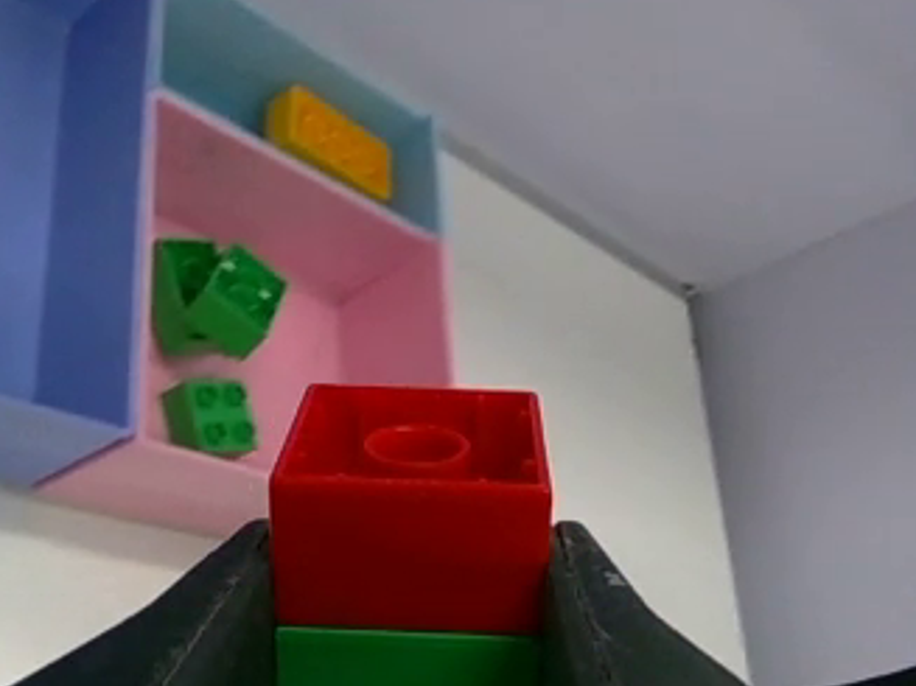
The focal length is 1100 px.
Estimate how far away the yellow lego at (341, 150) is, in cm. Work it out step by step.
Actual size ~ 7.1 cm
Edge pixels: (269, 102), (391, 183)
Size in pixels = sqrt((391 - 269)**2 + (183 - 102)**2) = 146 px
Distance = focal length * actual size / size in pixels = 1100 * 7.1 / 146 = 53.5 cm
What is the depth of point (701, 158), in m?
0.790
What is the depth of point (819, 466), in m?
0.851
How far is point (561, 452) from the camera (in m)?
0.693
